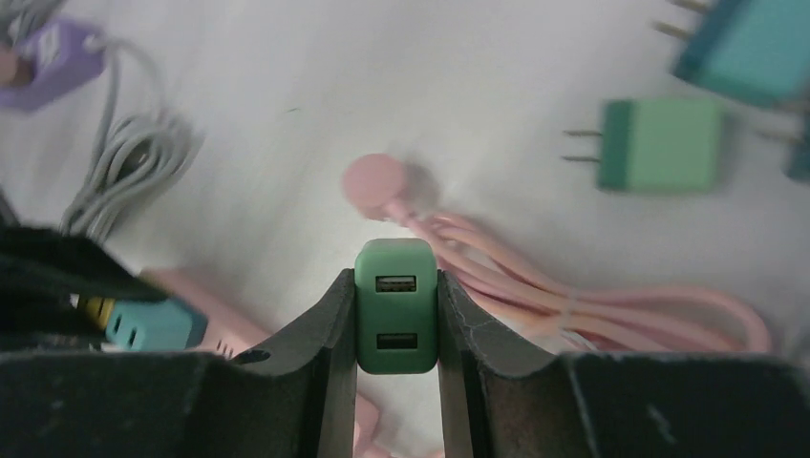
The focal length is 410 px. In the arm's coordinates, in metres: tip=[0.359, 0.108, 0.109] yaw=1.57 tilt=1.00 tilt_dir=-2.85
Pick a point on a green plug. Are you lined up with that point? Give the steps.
Green plug: at (395, 305)
Spot straight below the gripper: (469, 267)
Error right in the image ≈ 0.010 m, after correcting for the viewing angle (in raw pixels, the point is left of the landing spot)
Error up in the image ≈ -0.008 m
Image right, in the arm's axes = (cos(yaw), sin(yaw)) = (cos(1.57), sin(1.57)) = (0.001, 1.000)
Image up, in the arm's axes = (-sin(yaw), cos(yaw)) = (-1.000, 0.001)
Move = error right × image right + error up × image up = 0.010 × (0.001, 1.000) + (-0.008) × (-1.000, 0.001) = (0.008, 0.010) m
New position = tip + move = (0.359, 0.108) + (0.008, 0.010) = (0.367, 0.118) m
Length of the move = √(0.008² + 0.010²) = 0.013 m
Lined up (within 0.02 m)? 0.013 < 0.02, so yes
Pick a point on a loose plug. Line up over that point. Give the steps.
Loose plug: at (659, 143)
Spot straight below the gripper: (469, 267)
Error right in the image ≈ 0.092 m
Error up in the image ≈ 0.055 m
Image right, in the arm's axes = (cos(yaw), sin(yaw)) = (cos(1.57), sin(1.57)) = (0.001, 1.000)
Image up, in the arm's axes = (-sin(yaw), cos(yaw)) = (-1.000, 0.001)
Move = error right × image right + error up × image up = 0.092 × (0.001, 1.000) + 0.055 × (-1.000, 0.001) = (-0.055, 0.092) m
New position = tip + move = (0.359, 0.108) + (-0.055, 0.092) = (0.304, 0.200) m
Length of the move = √((-0.055)² + 0.092²) = 0.107 m
Lined up to begin with (within 0.02 m)? 0.107 ≥ 0.02, so no
